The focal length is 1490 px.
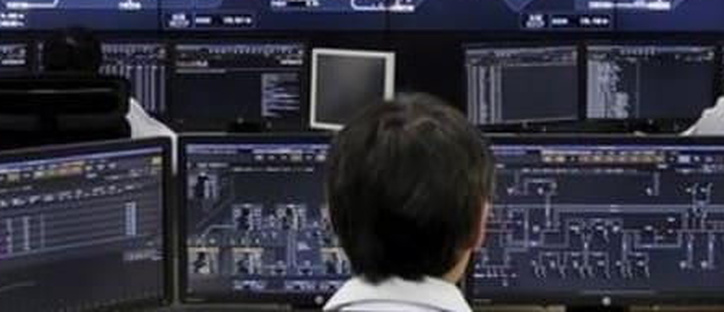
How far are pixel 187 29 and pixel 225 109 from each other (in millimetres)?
570

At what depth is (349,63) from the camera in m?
5.93

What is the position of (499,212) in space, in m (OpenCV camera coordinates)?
(0.27, 0.11, 2.93)

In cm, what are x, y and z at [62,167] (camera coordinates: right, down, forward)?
(-55, 2, 274)

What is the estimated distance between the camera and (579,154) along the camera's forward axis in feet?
9.58

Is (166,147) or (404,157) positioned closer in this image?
(404,157)

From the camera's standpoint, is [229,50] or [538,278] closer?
[538,278]

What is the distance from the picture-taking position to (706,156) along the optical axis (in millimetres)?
2924

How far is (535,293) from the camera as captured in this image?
293 cm

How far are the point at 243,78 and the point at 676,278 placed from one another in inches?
132

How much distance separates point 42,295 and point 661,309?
3.95 feet

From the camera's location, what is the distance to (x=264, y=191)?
2929 mm

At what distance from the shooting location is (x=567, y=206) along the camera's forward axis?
115 inches

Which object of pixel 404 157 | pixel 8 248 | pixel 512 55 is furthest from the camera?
pixel 512 55

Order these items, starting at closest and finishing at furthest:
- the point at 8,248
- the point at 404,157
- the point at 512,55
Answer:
the point at 404,157 → the point at 8,248 → the point at 512,55

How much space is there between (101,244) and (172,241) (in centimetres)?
15

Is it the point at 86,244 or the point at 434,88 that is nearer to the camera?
the point at 86,244

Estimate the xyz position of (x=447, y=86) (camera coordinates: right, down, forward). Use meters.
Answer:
(0.37, -0.30, 6.46)

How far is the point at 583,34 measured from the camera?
21.2 feet

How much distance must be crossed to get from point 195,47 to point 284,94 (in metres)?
0.41

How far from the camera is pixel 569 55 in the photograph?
19.6 feet

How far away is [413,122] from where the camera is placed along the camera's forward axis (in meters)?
1.80

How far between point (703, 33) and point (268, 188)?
13.1ft
